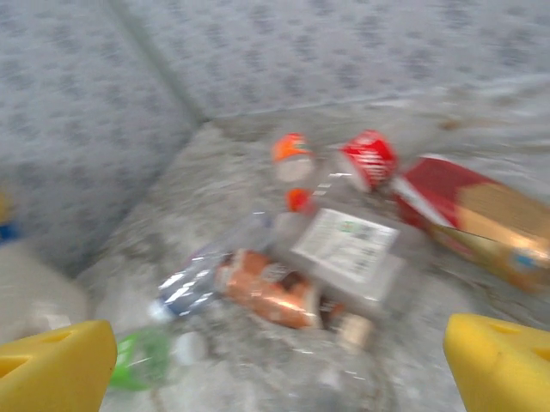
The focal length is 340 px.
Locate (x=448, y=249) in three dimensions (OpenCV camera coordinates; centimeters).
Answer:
(16.6, 4.2, 32.3)

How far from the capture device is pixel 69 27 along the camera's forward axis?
62.8 centimetres

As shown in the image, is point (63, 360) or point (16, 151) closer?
point (63, 360)

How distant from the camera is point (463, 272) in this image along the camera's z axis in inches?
11.88

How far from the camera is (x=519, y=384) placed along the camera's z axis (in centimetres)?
6.7

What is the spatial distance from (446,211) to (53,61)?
2.305 ft

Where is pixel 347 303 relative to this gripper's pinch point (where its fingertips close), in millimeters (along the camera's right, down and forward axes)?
(63, 52, 206)

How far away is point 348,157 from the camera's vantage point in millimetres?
386

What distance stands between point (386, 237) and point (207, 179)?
1.317ft

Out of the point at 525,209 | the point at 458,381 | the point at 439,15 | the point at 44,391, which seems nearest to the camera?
the point at 44,391

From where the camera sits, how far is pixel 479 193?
273 mm

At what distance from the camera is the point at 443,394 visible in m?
0.250

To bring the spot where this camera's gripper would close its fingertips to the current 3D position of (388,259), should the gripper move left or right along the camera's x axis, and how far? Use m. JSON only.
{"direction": "right", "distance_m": 0.095}

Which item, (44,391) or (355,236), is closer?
(44,391)

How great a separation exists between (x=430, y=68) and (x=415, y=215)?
0.290m

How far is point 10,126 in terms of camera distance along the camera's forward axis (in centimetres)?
57.3

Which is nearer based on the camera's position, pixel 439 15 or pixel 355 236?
pixel 355 236

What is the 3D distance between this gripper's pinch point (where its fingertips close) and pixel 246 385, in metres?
0.273

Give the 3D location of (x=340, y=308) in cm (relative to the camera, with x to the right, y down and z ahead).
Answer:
(5.7, 9.1, 29.7)

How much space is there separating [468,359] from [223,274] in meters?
0.290

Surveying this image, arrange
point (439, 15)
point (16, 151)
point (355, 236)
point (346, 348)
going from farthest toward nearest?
point (16, 151) > point (439, 15) > point (355, 236) > point (346, 348)

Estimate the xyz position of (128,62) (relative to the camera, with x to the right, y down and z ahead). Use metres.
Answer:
(-0.319, -0.312, 0.719)

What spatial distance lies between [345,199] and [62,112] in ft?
1.844

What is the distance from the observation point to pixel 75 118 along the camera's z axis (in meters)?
0.649

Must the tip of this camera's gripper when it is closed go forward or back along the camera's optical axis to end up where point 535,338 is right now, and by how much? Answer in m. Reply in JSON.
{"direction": "back", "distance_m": 0.020}

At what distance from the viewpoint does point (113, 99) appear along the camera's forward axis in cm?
70.1

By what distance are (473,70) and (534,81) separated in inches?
2.93
